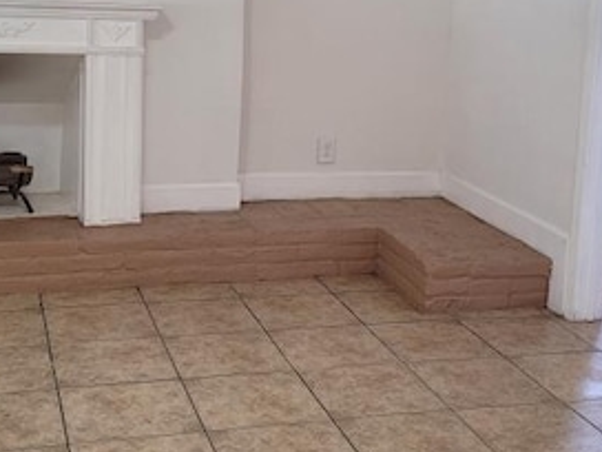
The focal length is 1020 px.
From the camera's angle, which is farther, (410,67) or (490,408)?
(410,67)

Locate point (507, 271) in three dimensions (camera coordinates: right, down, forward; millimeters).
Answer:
(883, 189, 4362)

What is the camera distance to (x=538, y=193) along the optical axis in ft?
14.7

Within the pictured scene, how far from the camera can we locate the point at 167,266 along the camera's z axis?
4.51 meters

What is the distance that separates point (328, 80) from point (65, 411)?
2475 millimetres

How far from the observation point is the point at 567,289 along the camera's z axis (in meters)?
4.30

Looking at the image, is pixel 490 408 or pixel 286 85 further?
pixel 286 85

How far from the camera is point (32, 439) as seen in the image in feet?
10.1

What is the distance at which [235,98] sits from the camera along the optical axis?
4.89 meters

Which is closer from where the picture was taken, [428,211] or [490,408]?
[490,408]

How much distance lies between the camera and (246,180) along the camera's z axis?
516 centimetres

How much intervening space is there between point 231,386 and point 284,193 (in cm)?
187

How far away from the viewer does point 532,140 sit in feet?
14.8

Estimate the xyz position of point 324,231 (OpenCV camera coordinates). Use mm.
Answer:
(108, 20, 4692)

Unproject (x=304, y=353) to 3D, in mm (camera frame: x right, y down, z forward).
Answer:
(14, 462, 3826)

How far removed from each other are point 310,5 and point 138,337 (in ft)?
6.66

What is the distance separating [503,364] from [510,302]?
63 cm

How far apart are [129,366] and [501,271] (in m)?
1.64

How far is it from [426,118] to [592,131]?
139 centimetres

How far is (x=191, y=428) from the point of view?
10.5 feet

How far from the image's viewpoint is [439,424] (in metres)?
3.31
